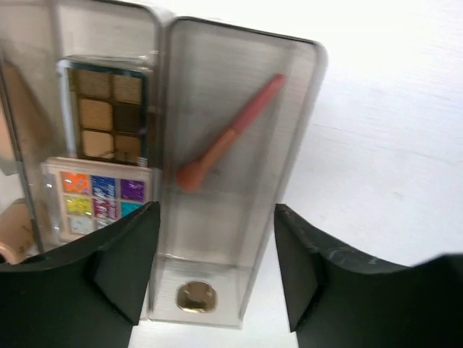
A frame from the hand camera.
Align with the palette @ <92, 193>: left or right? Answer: left
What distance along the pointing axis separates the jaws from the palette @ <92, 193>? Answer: 34 millimeters
